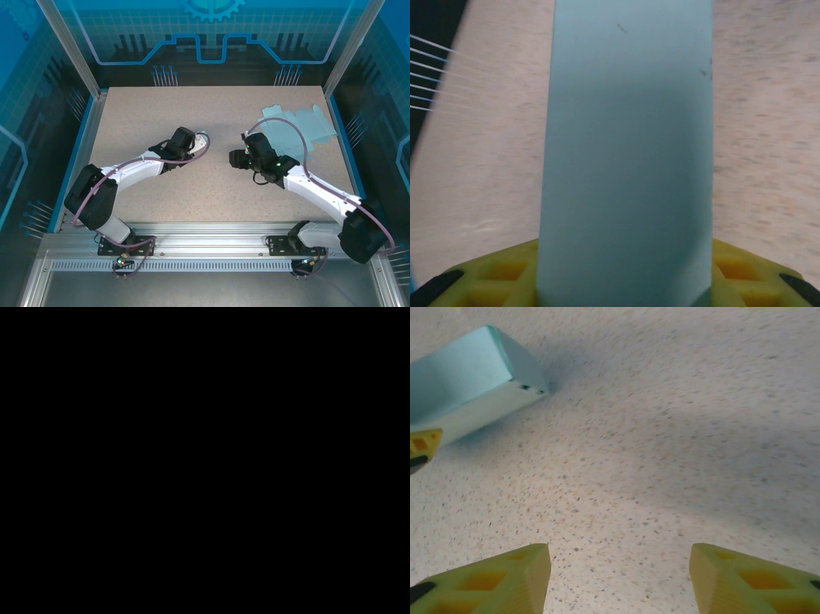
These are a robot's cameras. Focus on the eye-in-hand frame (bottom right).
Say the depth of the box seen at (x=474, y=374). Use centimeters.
about 17.4cm
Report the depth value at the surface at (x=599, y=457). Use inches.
about 10.3in
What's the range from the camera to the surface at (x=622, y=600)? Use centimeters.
about 21.6cm
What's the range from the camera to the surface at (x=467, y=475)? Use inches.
about 11.7in
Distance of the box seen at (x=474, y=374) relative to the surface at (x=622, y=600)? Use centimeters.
about 21.3cm
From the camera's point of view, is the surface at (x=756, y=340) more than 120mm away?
yes
